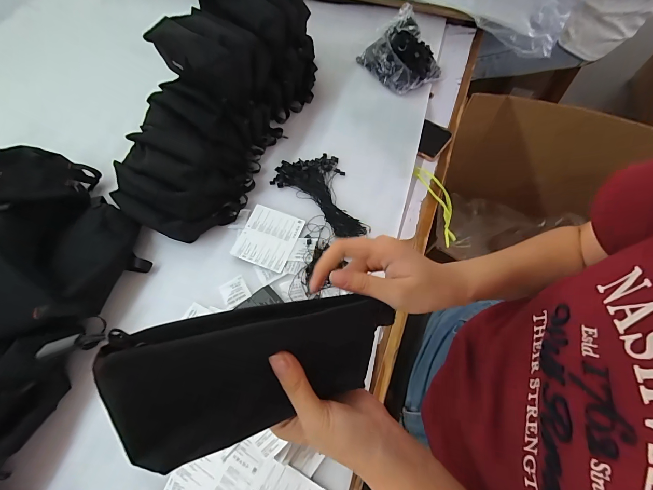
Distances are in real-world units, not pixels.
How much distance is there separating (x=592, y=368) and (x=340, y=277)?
0.186m

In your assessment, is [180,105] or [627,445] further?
[180,105]

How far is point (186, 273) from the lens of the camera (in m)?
0.480

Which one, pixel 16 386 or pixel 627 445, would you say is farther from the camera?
pixel 16 386

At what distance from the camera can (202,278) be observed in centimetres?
47.4

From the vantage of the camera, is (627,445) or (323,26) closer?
(627,445)

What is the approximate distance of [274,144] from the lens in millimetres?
580

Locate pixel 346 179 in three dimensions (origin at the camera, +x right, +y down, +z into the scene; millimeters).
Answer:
(36, -117, 539)

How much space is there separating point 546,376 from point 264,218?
0.415 meters

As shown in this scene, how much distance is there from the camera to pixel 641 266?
0.208m

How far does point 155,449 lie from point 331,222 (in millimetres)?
377

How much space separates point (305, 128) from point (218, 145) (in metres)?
0.169

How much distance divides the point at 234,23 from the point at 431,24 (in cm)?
49.3

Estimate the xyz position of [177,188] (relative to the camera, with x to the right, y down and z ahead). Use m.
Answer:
(-0.233, -0.089, 0.473)

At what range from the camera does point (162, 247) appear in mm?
490

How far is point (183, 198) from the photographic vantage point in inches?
18.51

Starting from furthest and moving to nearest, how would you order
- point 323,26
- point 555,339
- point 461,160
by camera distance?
point 461,160
point 323,26
point 555,339

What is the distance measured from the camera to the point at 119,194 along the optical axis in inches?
19.90

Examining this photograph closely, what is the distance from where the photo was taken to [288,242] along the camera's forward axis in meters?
0.492

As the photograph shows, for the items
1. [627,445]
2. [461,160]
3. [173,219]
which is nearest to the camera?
[627,445]

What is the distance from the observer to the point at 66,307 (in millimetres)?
383

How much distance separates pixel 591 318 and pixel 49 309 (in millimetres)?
556

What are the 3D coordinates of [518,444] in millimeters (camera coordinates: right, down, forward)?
(162, 168, 255)
